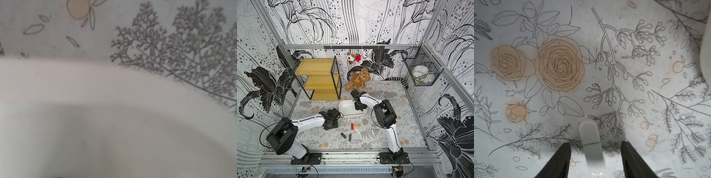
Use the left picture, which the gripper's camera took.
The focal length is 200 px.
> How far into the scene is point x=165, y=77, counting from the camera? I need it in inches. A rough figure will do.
About 4 inches.
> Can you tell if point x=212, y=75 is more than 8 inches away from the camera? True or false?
False.
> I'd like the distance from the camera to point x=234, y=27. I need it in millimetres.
About 122 millimetres.
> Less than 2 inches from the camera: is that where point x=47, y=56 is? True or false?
False.
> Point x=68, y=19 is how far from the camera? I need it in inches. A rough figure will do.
About 4 inches.
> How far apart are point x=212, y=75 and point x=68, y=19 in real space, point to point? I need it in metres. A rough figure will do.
About 0.08 metres.
